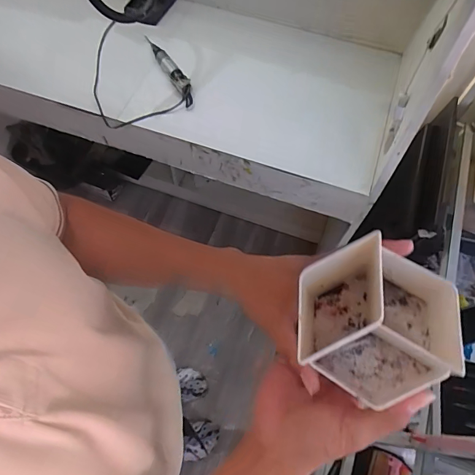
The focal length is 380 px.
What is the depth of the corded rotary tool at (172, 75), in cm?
90.7
